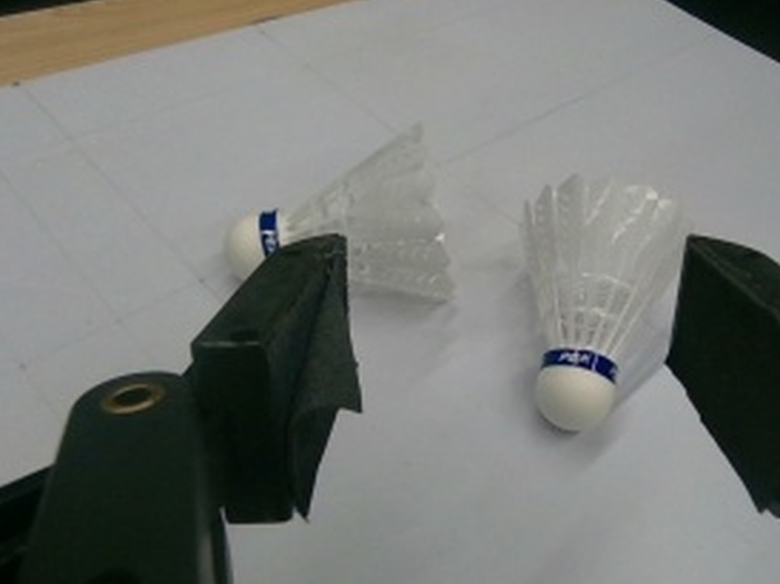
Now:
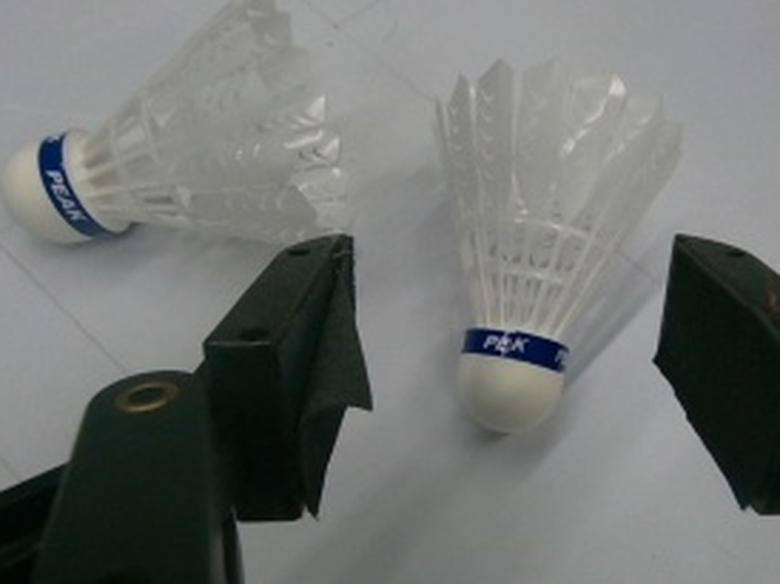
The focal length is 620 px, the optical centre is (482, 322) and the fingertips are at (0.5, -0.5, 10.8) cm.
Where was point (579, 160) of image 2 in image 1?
[627, 238]
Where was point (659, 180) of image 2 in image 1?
[679, 257]
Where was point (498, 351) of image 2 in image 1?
[571, 362]
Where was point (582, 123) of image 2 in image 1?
[629, 214]
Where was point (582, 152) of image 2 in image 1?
[629, 232]
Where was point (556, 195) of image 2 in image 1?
[611, 259]
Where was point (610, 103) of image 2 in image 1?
[647, 203]
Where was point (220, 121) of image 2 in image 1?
[396, 198]
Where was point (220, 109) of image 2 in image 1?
[398, 192]
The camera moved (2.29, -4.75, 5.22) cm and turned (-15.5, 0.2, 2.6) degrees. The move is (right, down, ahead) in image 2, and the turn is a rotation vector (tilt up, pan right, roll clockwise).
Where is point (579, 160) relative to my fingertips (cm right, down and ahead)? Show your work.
In image 1: (627, 238)
Lens distortion: small
Corrected for the turn = (627, 238) rotated by (15.5, -0.2, -2.6) degrees = (628, 49)
Disparity in y = 49 − 160 = -111 px
Pixels from centre = 49 − 322 = -273 px
Depth = (focal length × move down − pixels from centre × move ahead) / disparity = (620 × (-4.75) − (-273) × 5.22) / (-111) = (-2945 − (-1425.06)) / (-111) = -1519.94 / (-111) = 13.7 cm
Right of the camera = (x − centre x) × depth / focal length = (579 − 482) × 13.7 / 620 = 2.1 cm
Down from the camera = (y − centre y) × depth / focal length = (160 − 322) × 13.7 / 620 = -3.6 cm
From the fingertips = (right, down, depth) − fingertips = (2.1, -3.6, 13.7) − (0.5, -0.5, 10.8) = (1.6, -3.1, 2.9) cm
Between the fingers? no
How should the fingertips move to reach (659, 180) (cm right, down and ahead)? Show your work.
In image 1: (679, 257)
Lens distortion: small
Corrected for the turn = (679, 257) rotated by (15.5, -0.2, -2.6) degrees = (683, 68)
Disparity in y = 68 − 180 = -112 px
Pixels from centre = 68 − 322 = -254 px
Depth = (focal length × move down − pixels from centre × move ahead) / disparity = (620 × (-4.75) − (-254) × 5.22) / (-112) = (-2945 − (-1325.88)) / (-112) = -1619.12 / (-112) = 14.5 cm
Right of the camera = (x − centre x) × depth / focal length = (659 − 482) × 14.5 / 620 = 4.1 cm
Down from the camera = (y − centre y) × depth / focal length = (180 − 322) × 14.5 / 620 = -3.3 cm
From the fingertips = (right, down, depth) − fingertips = (4.1, -3.3, 14.5) − (0.5, -0.5, 10.8) = (3.6, -2.8, 3.7) cm
Between the fingers? no
